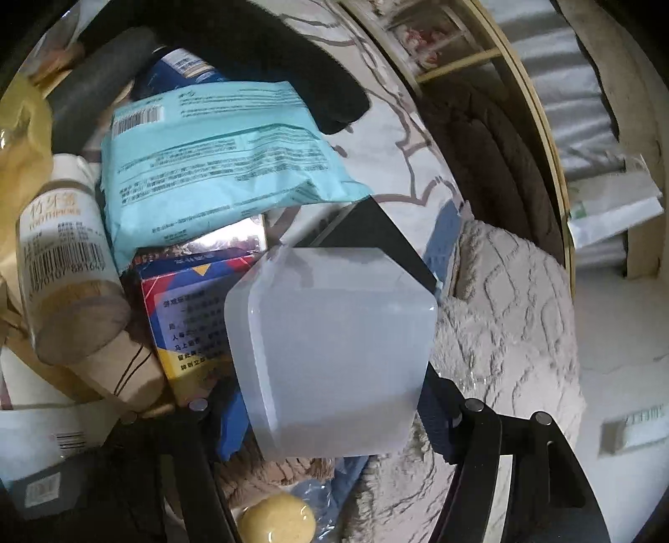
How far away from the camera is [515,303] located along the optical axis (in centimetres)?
40.5

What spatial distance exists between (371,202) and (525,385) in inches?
11.69

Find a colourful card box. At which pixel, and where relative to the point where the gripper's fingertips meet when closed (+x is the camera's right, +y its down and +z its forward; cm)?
(188,309), offset (-6.6, -2.7, -3.0)

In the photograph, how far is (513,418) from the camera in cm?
6.8

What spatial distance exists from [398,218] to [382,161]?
0.080 meters

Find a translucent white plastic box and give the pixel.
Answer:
(335, 355)

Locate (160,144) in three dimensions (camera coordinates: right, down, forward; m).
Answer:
(-0.077, -0.062, 0.080)

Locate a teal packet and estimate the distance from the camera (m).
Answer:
(218, 167), 0.095 m

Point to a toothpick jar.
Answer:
(67,259)

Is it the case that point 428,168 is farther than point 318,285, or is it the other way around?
point 428,168

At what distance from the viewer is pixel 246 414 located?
0.091 metres

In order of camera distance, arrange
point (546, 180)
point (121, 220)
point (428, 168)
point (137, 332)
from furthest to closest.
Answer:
point (546, 180) → point (428, 168) → point (137, 332) → point (121, 220)

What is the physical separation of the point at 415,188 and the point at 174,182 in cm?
33.7

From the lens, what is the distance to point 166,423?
6.2 centimetres

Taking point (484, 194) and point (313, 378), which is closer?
point (313, 378)

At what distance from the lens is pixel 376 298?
8.0 cm

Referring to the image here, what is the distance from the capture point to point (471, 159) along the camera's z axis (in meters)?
0.488

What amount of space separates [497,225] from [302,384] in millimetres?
666

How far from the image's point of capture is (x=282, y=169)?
11.2 centimetres

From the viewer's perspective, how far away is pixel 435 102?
1.455 ft

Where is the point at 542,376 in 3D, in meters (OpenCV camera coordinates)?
(0.294, 0.129, 0.266)
